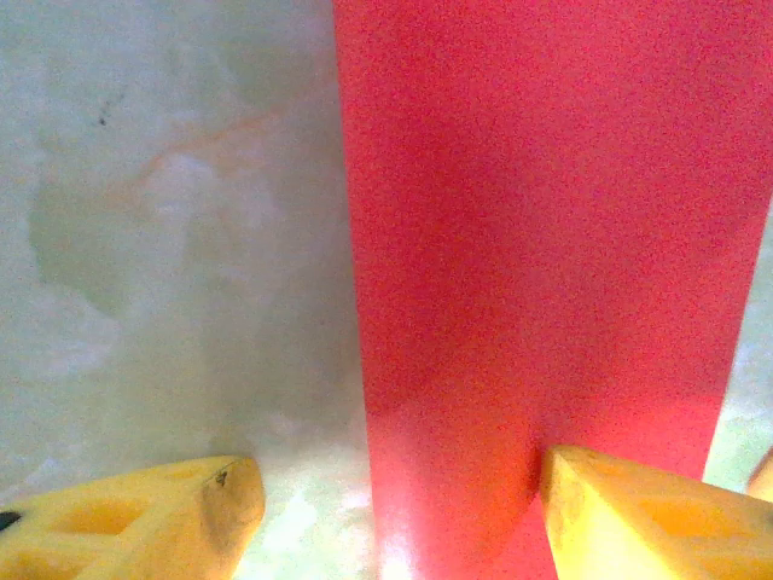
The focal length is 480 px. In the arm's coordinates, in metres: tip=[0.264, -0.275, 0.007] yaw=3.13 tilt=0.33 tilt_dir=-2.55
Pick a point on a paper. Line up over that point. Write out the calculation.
Paper: pixel (556, 242)
Spot straight below the gripper: (392, 438)
Gap right in the picture: about 0.029 m
Gap up in the picture: about 0.039 m
Picture right, in the arm's axes = (cos(yaw), sin(yaw)) = (cos(3.13), sin(3.13)) = (-1.000, 0.012)
Picture up, in the arm's axes = (-sin(yaw), cos(yaw)) = (-0.012, -1.000)
Move = gap right * picture right + gap up * picture up = 0.029 * (-1.000, 0.012) + 0.039 * (-0.012, -1.000) = (-0.029, -0.039) m
New position = tip + move = (0.264, -0.275) + (-0.029, -0.039) = (0.235, -0.314) m
Length of the move = sqrt((-0.029)^2 + (-0.039)^2) = 0.049 m
Lined up already (within 0.02 m)? 0.049 >= 0.02, so no
